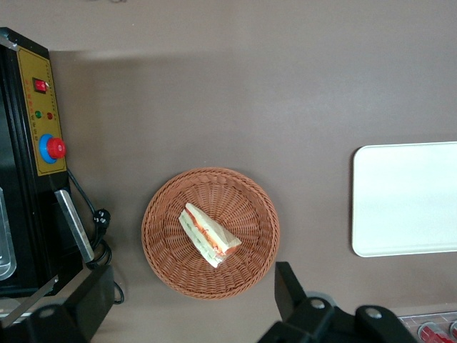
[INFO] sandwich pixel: (208, 234)
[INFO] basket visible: yes
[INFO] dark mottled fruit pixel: not in frame
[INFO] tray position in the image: (403, 201)
